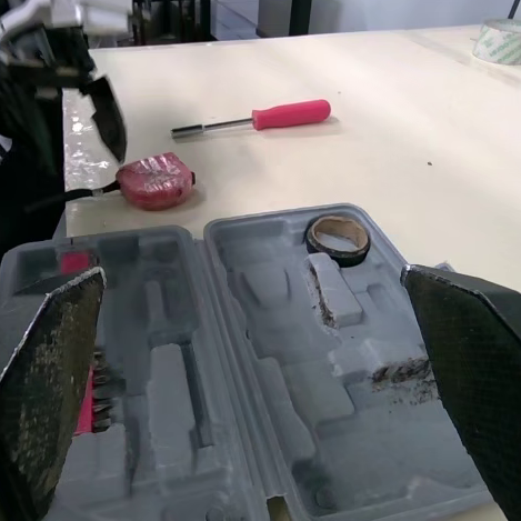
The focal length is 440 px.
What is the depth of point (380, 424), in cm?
20.0
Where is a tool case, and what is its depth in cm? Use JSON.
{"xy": [252, 399], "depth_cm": 20.1}
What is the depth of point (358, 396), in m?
0.21
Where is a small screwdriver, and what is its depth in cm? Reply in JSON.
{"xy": [307, 112], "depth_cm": 45.5}
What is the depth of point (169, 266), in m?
0.28
